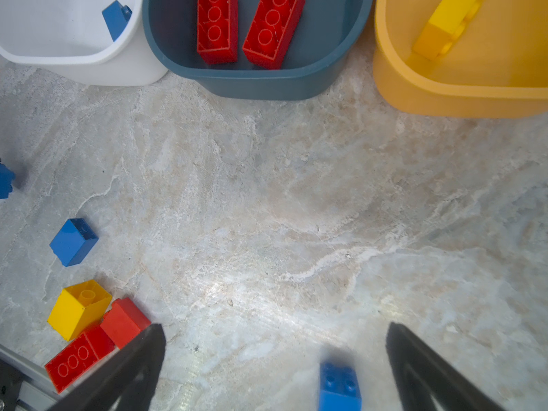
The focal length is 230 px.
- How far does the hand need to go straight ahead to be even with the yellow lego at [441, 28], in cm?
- Something like 13.4 cm.
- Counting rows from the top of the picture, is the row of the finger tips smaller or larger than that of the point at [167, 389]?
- The row number is smaller for the finger tips.
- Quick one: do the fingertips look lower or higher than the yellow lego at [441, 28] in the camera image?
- The fingertips are lower in the camera image.
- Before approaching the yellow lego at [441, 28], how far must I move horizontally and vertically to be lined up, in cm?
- 11.9 cm to the right and 11.9 cm up, roughly.
